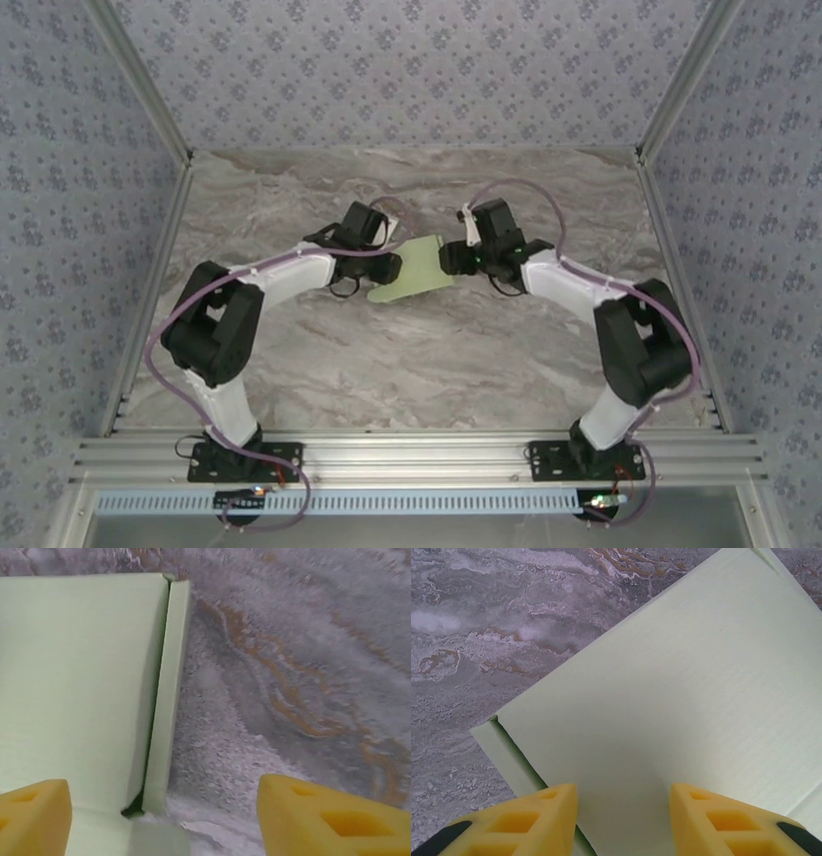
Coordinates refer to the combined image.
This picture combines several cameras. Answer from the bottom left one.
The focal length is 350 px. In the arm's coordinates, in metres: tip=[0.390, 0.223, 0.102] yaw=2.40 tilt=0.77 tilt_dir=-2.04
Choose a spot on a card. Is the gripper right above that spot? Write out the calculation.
Card: pixel (34, 680)
Where the gripper would land: (206, 780)
Offset right in the image ≈ -0.065 m
Offset up in the image ≈ 0.045 m
Image right, in the arm's axes = (cos(yaw), sin(yaw)) = (cos(2.40), sin(2.40)) = (-0.737, 0.675)
Image up, in the arm's axes = (-sin(yaw), cos(yaw)) = (-0.675, -0.737)
Move = offset right * image right + offset up * image up = -0.065 * (-0.737, 0.675) + 0.045 * (-0.675, -0.737) = (0.018, -0.077) m
Goal = tip + move = (0.390, 0.223) + (0.018, -0.077) = (0.408, 0.146) m
Distance to move = sqrt(0.018^2 + (-0.077)^2) = 0.079 m
Lined up (within 0.02 m)? 0.079 >= 0.02, so no
